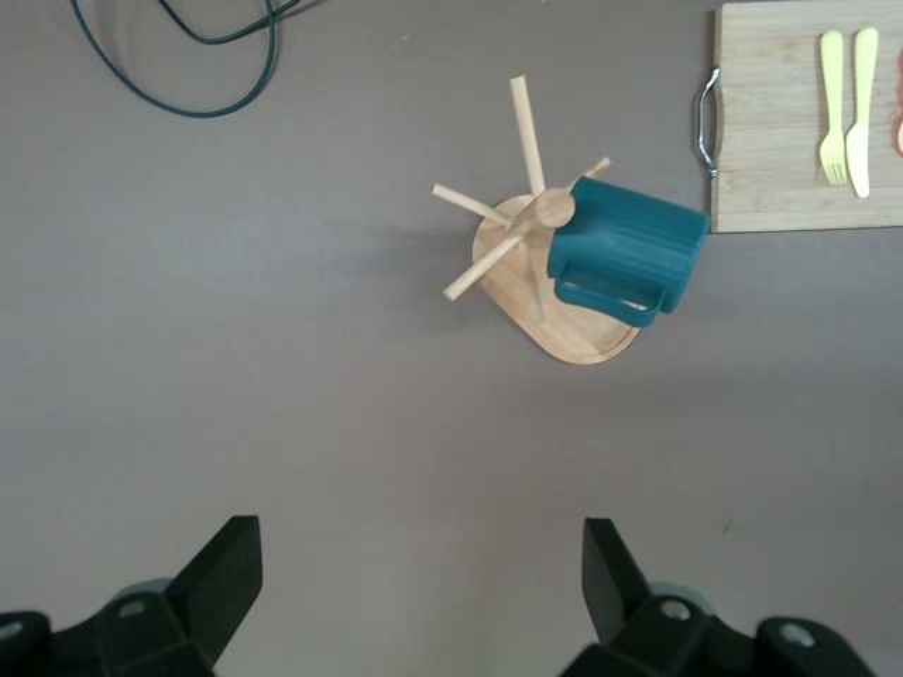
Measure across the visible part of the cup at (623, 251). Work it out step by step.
Physical size ≈ 8.5 cm
Endpoints: (602, 312), (644, 195)
Apparent size = sqrt((644 - 602)^2 + (312 - 195)^2) = 124 px
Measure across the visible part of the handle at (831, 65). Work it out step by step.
Physical size ≈ 10.1 cm
Endpoints: (831, 30), (831, 129)
Apparent size = 129 - 30 = 99 px
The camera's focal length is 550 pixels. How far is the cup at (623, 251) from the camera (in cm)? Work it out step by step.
Distance = focal length * physical size / apparent size = 550 * 8.5 / 124 = 37.7 cm
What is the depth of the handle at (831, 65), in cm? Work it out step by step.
Distance = focal length * physical size / apparent size = 550 * 10.1 / 99 = 56.1 cm
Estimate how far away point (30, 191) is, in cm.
61.4
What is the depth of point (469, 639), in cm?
69.3
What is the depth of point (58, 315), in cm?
63.3
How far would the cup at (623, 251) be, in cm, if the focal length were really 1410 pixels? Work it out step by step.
Distance = focal length * physical size / apparent size = 1410 * 8.5 / 124 = 96.7 cm
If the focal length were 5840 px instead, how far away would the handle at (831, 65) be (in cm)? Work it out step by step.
Distance = focal length * physical size / apparent size = 5840 * 10.1 / 99 = 595.8 cm
